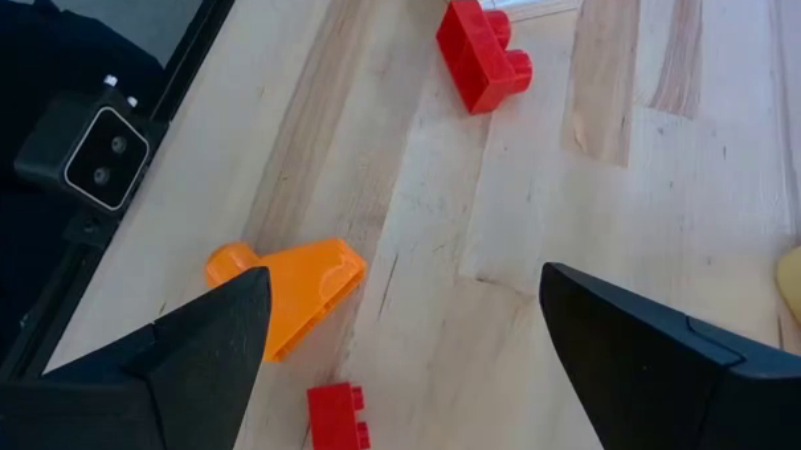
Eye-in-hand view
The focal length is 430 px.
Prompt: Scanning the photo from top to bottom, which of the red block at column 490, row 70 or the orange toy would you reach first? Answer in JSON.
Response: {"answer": "the red block"}

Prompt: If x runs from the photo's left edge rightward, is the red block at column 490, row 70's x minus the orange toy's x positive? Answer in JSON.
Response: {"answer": "yes"}

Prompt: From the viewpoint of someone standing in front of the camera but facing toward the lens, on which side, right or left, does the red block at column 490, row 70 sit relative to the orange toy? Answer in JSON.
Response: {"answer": "left"}

